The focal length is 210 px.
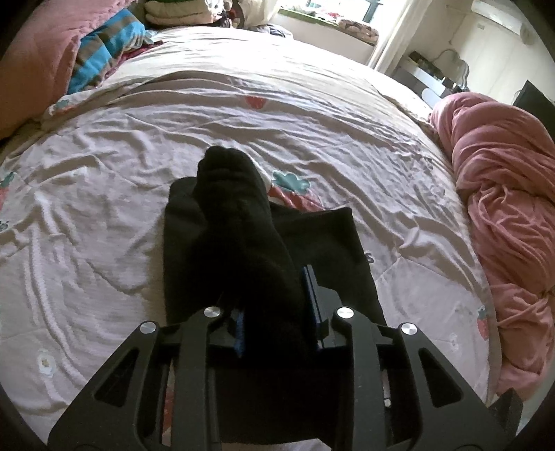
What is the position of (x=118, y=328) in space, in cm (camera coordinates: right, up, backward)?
(-16.1, -10.8, -15.1)

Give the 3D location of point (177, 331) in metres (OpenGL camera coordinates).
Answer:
(-0.039, -0.043, -0.069)

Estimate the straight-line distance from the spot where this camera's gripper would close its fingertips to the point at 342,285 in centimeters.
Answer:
11.8

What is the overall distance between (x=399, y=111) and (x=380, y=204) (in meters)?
0.678

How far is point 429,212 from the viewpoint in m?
0.368

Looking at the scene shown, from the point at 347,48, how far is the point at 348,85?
6.627 feet

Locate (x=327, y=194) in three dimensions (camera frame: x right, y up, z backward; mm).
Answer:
(76, 40, -315)

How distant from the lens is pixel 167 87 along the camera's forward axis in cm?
34.0

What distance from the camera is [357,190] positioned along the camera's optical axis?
1.075 ft

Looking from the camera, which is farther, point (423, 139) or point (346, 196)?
point (423, 139)

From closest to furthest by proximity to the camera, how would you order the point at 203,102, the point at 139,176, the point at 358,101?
the point at 139,176
the point at 203,102
the point at 358,101

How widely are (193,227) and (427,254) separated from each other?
36.5 centimetres

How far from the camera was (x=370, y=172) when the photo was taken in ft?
1.226

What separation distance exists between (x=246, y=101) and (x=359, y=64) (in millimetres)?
1338

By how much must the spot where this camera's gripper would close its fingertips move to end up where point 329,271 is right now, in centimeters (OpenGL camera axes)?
(5.7, -2.1, -9.5)

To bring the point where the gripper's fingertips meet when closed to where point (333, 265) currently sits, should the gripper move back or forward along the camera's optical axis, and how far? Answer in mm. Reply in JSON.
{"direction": "forward", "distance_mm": 100}

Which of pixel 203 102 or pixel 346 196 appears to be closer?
pixel 346 196

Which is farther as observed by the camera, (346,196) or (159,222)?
(346,196)

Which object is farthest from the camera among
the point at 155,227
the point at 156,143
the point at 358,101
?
the point at 358,101

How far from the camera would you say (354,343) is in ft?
0.199

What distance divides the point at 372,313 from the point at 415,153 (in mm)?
488

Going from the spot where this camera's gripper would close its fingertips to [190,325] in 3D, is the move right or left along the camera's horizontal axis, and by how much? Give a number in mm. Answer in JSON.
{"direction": "left", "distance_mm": 32}

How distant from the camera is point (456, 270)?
0.301 meters

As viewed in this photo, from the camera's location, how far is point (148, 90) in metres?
0.322

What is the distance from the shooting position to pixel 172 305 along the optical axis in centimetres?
16.2

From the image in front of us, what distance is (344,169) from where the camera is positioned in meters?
0.348

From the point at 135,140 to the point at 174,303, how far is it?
0.263 m
